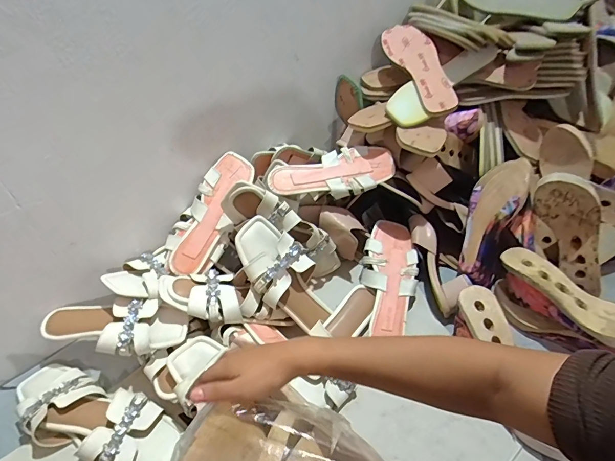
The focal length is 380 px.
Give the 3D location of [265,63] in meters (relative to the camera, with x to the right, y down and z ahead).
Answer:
(-0.074, -0.292, 0.659)

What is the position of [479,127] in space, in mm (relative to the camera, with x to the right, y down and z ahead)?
(321, -193, 706)

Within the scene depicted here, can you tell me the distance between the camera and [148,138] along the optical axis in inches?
23.13

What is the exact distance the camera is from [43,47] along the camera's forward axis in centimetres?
44.4

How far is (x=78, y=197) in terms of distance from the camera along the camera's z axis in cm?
55.5

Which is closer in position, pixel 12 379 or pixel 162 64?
pixel 162 64

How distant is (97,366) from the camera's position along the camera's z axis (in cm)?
62.4

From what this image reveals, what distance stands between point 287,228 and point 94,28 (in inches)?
15.41

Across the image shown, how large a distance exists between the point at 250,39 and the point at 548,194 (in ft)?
1.77

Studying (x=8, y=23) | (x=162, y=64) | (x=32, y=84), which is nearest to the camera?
(x=8, y=23)

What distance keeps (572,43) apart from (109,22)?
76.9cm

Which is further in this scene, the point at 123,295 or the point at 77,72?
the point at 123,295

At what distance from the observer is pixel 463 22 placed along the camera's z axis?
0.68 m

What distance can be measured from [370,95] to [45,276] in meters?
0.68

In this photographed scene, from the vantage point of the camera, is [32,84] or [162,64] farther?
[162,64]

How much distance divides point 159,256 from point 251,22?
0.42 meters

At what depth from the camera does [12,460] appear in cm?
52.8

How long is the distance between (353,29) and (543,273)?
53.7 centimetres

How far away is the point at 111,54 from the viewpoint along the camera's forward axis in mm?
492

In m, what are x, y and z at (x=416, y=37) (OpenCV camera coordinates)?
(0.211, -0.376, 0.732)

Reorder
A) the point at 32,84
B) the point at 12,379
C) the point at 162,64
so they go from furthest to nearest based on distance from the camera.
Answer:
the point at 12,379 > the point at 162,64 > the point at 32,84

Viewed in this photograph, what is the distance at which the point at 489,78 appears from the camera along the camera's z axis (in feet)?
2.29

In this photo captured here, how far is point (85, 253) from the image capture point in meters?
0.60
